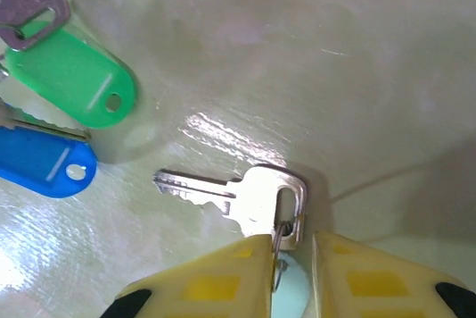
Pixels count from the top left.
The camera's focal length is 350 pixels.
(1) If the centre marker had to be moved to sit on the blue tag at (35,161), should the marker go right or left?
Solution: left
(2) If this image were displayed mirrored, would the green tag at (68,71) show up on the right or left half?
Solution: right
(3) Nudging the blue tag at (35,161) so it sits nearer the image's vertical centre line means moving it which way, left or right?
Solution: right
